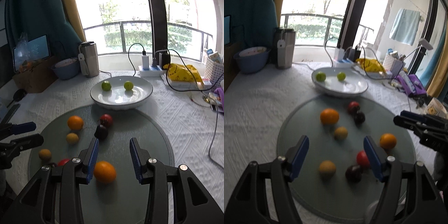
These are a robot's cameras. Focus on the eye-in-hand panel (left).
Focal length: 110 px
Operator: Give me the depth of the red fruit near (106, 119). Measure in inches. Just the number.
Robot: 8.4
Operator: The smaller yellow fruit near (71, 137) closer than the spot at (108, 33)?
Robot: Yes
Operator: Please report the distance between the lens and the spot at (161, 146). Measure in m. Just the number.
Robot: 0.173
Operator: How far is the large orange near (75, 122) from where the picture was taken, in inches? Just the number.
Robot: 8.6
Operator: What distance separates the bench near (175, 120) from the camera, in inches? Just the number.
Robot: 8.4
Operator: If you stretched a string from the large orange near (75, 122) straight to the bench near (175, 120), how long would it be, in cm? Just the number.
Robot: 22.5
